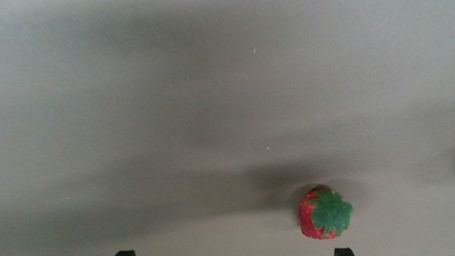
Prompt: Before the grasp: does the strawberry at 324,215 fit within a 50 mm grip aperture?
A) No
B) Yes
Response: B

